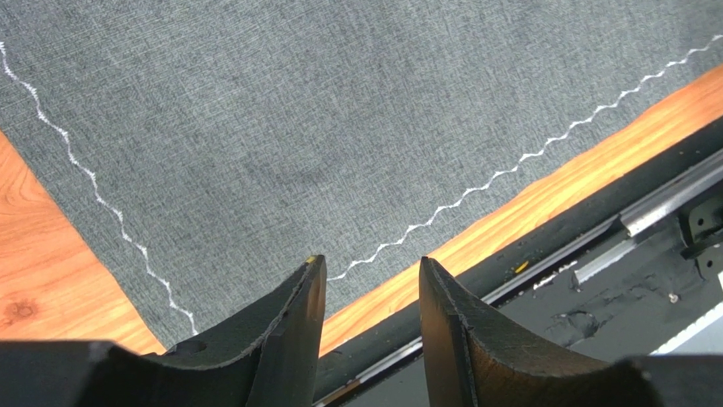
<question>Taking depth into account, what's the distance between the point at (x=82, y=51) and the point at (x=2, y=57)? A rough figure will do. Reply in plain English.</question>
<answer>The distance separating the point at (x=82, y=51) and the point at (x=2, y=57) is roughly 3 cm.</answer>
<question>Taking depth into account, what's the distance between the point at (x=651, y=96) and the napkin at (x=343, y=101)? A rough figure will do. Reply in plain English.</question>
<answer>The distance separating the point at (x=651, y=96) and the napkin at (x=343, y=101) is roughly 23 cm.</answer>
<question>Taking depth into account, what's the distance between the point at (x=250, y=187) and the point at (x=482, y=148)? A rough figure will do. Reply in plain English.</question>
<answer>The distance separating the point at (x=250, y=187) and the point at (x=482, y=148) is roughly 15 cm.</answer>
<question>Taking depth into account, what's the distance between the point at (x=66, y=152) and the point at (x=314, y=4)? A rough figure will do. Reply in plain English.</question>
<answer>The distance separating the point at (x=66, y=152) and the point at (x=314, y=4) is roughly 15 cm.</answer>
<question>Is it the point at (x=651, y=96) or the point at (x=2, y=57) that's closer to the camera? Reply in plain English.</question>
<answer>Measured from the camera, the closer of the point at (x=651, y=96) and the point at (x=2, y=57) is the point at (x=2, y=57).</answer>
<question>i need the depth for the point at (x=66, y=152)
A rough figure will do. Reply in plain English.</question>
<answer>The picture puts the point at (x=66, y=152) at a depth of 22 cm.</answer>
<question>Which sits further from the lens, the point at (x=82, y=51) or the point at (x=482, y=148)? Reply in plain English.</question>
<answer>For the point at (x=482, y=148) versus the point at (x=82, y=51), the deeper object is the point at (x=482, y=148).</answer>
<question>please estimate depth for the point at (x=314, y=4)
A rough figure will do. Reply in plain English.</question>
<answer>The distance from the camera to the point at (x=314, y=4) is 24 cm.</answer>
